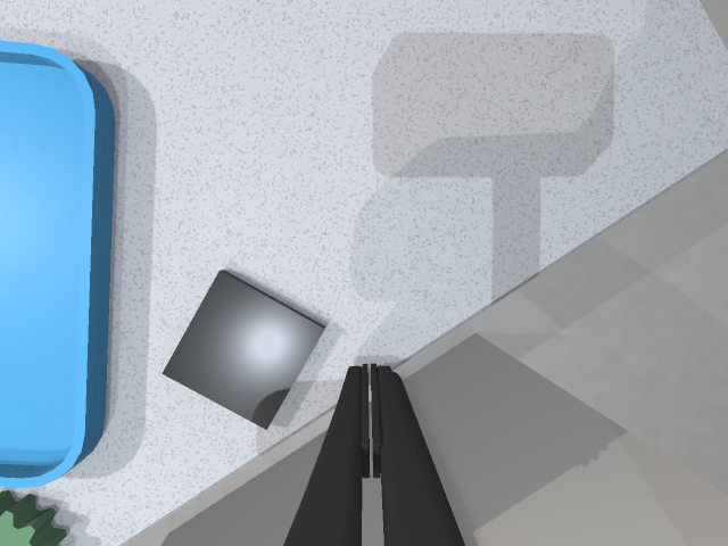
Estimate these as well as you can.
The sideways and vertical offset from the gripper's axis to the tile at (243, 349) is 0.048 m to the left and 0.012 m up.
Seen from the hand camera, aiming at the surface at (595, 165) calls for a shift up.
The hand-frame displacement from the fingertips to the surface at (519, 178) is 0.059 m to the right, 0.072 m up and 0.033 m forward.
